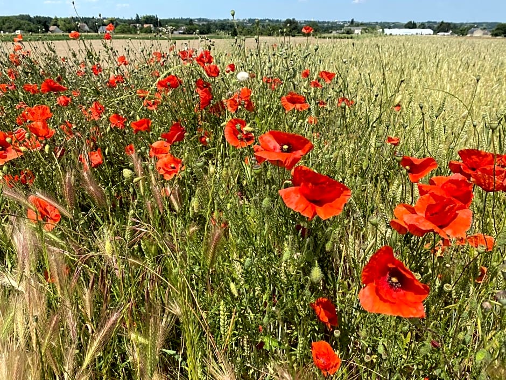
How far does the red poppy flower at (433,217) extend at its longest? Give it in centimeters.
My estimate is 8.3 cm.
